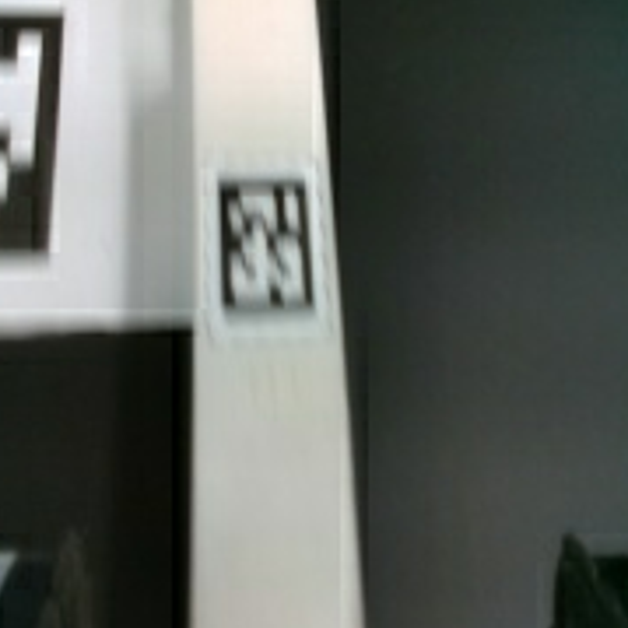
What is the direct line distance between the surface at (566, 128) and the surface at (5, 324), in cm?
roughly 16.6 centimetres

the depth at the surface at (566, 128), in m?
roughly 0.181 metres

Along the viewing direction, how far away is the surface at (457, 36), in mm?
roughly 182 millimetres

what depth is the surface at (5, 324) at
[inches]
roughly 5.2 inches

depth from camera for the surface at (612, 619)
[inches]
roughly 2.9 inches

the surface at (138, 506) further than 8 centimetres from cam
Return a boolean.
true

